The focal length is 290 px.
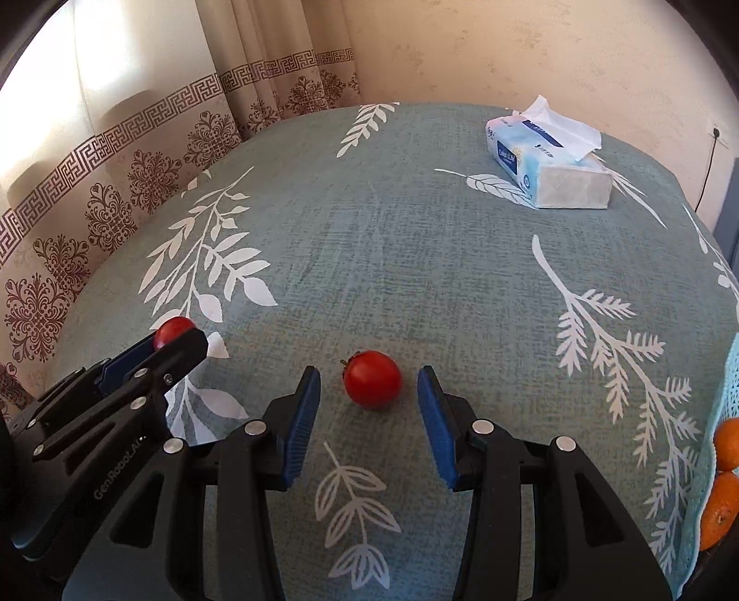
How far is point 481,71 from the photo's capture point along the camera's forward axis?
0.64 m

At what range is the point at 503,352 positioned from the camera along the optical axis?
0.14 metres

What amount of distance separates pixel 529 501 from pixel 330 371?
122mm

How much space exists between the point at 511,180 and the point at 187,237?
0.34 m

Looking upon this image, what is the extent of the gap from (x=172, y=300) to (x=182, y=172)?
0.39m

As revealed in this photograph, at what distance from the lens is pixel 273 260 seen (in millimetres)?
215

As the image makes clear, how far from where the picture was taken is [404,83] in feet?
2.55

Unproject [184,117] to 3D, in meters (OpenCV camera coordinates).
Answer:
(-0.340, -0.349, 0.365)

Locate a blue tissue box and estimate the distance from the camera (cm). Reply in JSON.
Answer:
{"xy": [550, 161], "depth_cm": 17.1}

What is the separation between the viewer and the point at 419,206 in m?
0.22

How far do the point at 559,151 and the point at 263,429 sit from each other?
274mm

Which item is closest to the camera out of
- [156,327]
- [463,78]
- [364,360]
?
[364,360]

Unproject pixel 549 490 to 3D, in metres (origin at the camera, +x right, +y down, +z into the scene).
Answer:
(0.050, 0.051, 0.052)

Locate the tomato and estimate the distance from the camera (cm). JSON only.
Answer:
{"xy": [171, 328], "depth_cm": 12.7}

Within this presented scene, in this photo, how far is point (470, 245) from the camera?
189 mm

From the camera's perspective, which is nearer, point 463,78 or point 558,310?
point 558,310

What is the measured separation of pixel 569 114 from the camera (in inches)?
24.17

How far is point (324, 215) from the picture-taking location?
0.24m

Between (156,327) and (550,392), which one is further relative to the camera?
(156,327)
